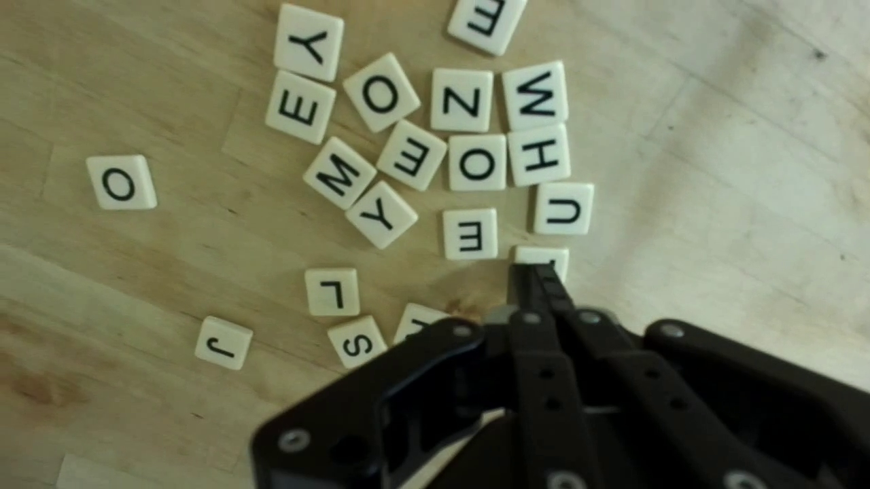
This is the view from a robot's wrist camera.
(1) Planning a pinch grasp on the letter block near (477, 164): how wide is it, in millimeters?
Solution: 19 millimeters.
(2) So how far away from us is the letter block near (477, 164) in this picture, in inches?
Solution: 6.5 inches.
